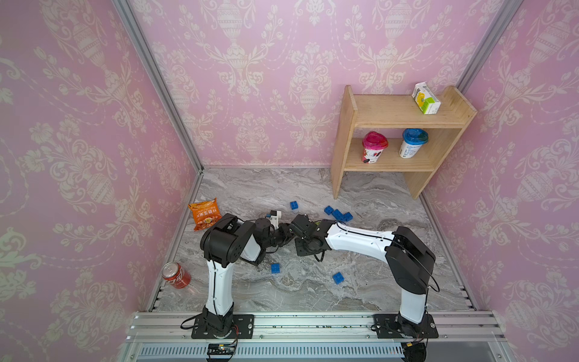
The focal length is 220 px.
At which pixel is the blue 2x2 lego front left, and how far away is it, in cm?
(276, 268), 86.2 cm
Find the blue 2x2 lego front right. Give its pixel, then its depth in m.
(338, 278), 0.838 m
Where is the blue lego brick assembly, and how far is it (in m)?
(347, 216), 1.008 m
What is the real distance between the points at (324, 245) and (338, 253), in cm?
31.0
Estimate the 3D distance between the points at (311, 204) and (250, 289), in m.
0.457
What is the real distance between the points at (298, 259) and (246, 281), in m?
0.215
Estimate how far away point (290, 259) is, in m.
0.906
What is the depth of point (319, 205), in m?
1.070
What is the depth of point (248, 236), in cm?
59.9
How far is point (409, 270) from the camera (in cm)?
47.1
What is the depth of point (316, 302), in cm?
80.6
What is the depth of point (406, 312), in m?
0.630
